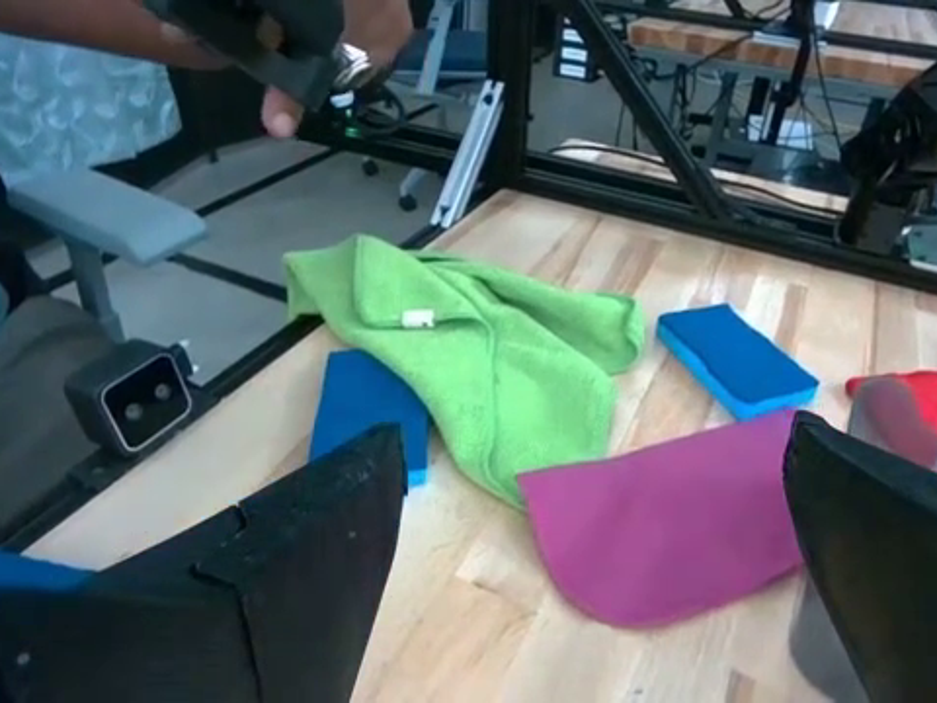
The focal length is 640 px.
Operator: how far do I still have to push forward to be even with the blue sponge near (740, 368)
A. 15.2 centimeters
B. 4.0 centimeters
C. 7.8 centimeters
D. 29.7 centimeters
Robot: D
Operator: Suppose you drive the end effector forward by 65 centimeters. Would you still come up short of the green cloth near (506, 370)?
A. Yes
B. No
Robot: B
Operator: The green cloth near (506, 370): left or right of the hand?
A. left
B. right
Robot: A
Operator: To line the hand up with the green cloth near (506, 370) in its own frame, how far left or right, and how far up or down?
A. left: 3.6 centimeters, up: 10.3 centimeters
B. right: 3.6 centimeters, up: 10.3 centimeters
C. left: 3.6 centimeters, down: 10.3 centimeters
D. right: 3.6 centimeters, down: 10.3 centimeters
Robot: C
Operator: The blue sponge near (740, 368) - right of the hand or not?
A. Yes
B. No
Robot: A
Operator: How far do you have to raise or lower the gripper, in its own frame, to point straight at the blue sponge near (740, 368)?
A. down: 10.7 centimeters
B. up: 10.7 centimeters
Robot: A
